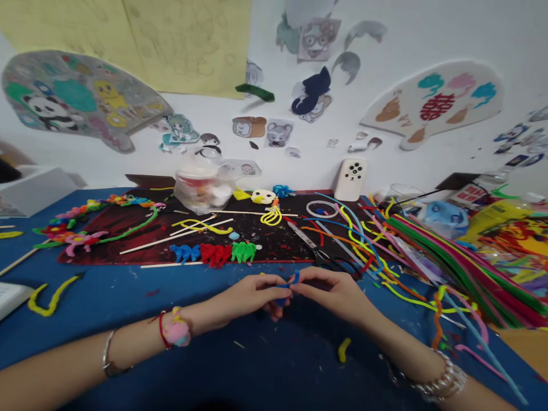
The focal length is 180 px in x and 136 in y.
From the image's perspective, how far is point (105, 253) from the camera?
1.020 feet

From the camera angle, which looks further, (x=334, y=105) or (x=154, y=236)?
(x=334, y=105)

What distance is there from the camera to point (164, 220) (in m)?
0.39

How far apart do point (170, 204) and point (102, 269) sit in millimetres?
221

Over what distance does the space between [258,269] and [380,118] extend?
54.4 cm

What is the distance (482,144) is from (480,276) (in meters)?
0.53

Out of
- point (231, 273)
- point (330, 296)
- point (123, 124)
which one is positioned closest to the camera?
point (330, 296)

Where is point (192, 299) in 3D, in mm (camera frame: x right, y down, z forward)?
(-130, 199, 271)

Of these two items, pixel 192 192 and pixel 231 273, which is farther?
pixel 192 192

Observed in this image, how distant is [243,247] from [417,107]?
0.59 meters

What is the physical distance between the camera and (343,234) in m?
0.44

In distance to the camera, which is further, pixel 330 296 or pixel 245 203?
pixel 245 203

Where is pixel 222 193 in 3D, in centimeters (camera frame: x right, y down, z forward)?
(-12.3, -3.6, 42.3)

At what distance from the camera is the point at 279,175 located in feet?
1.90

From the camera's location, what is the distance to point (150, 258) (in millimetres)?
314

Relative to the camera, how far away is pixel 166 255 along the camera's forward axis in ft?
1.08

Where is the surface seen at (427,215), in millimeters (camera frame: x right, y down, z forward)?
(465, 42, 589)

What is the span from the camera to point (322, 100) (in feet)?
1.40

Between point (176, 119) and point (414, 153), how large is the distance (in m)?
0.67

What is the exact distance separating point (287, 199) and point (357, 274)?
313 millimetres

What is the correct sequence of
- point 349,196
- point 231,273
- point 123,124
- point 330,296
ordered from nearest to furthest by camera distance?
1. point 330,296
2. point 231,273
3. point 123,124
4. point 349,196

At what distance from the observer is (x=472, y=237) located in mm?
567

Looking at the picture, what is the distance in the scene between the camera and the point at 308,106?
1.420ft
